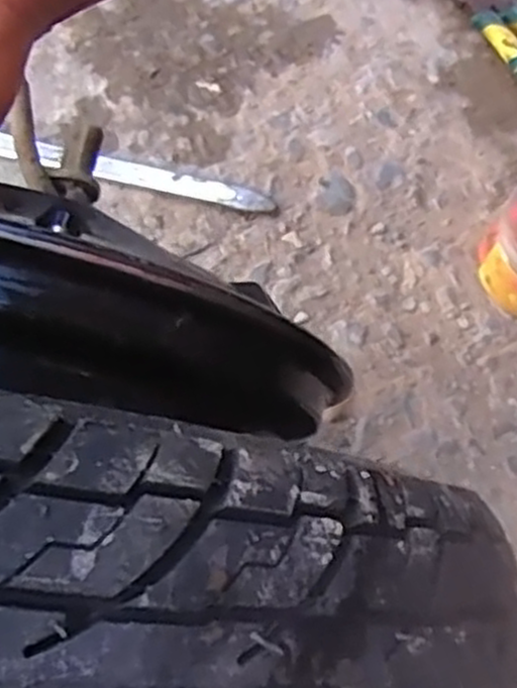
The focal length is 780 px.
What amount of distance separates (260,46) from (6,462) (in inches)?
21.06

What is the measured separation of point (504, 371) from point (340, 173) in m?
0.182

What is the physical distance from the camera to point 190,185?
54.9 centimetres

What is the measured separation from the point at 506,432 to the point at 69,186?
326mm

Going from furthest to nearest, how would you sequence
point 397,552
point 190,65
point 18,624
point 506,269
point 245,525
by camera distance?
point 190,65 → point 506,269 → point 397,552 → point 245,525 → point 18,624

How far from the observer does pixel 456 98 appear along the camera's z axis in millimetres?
584

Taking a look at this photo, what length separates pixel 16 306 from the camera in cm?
20.7

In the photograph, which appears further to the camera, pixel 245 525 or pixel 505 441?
pixel 505 441

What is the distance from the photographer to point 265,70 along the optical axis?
0.588 m

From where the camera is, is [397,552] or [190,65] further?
[190,65]

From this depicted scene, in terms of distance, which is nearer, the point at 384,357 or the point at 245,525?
the point at 245,525

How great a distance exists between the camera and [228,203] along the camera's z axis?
552mm

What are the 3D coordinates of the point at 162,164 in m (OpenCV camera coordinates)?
(-0.071, -0.131, 0.557)

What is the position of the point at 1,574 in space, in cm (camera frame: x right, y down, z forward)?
(-3.8, 3.3, 11.9)

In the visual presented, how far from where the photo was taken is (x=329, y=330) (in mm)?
535

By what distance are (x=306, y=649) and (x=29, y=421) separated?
6.2 centimetres

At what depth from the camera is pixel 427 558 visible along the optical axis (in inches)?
6.73

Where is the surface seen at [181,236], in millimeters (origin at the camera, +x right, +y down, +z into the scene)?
(-55, -77, 549)

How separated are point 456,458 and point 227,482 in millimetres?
389

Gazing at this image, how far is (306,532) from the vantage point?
0.491 ft

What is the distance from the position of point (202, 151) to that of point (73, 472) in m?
0.464

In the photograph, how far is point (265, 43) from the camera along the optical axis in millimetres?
594

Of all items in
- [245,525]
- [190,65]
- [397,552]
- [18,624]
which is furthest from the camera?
[190,65]
